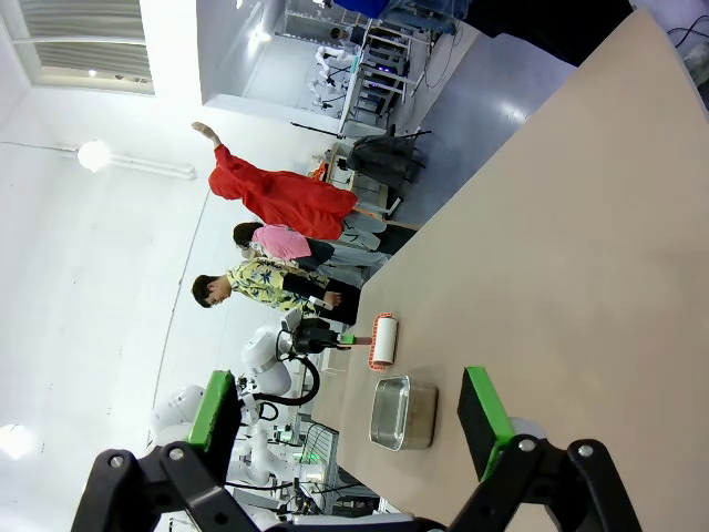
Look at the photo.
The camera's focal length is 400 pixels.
> Give me the range from the camera to the point at <454, 44>. (Unit: feet) Reply in plain English.
From the viewpoint of this photo, the point at <454, 44> is 11.1 feet away.
> Along the viewing direction, how far away is the point at <640, 262>, in feet? Reply in plain English.
Seen from the camera, the point at <640, 262> lies at a depth of 1.0 feet.
> If I'm looking through this camera, how far away is the point at <294, 99>, in feet? Reply in plain English.
The camera is separated from the point at <294, 99> by 13.9 feet.
> From the viewpoint of this shot, is the point at <110, 313> under 9.4 feet away? (yes/no)
No
